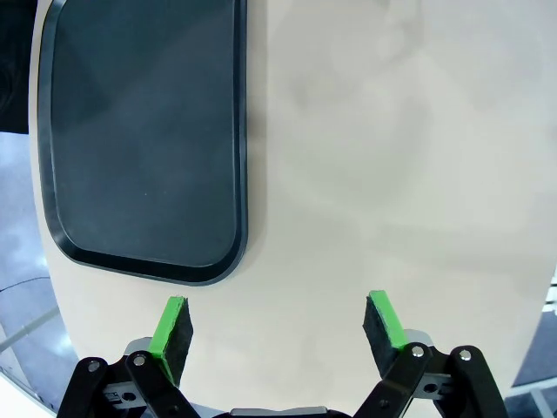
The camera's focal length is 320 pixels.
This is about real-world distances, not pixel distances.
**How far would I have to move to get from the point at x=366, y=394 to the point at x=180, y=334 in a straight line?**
0.256 m

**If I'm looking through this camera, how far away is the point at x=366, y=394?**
0.284 m

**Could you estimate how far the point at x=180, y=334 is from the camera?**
0.116 m

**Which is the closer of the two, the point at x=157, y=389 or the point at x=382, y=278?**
the point at x=157, y=389

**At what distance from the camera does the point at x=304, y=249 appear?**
0.261 m

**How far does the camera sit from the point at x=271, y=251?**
0.268 m

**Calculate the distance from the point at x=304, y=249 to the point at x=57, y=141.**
0.302 m

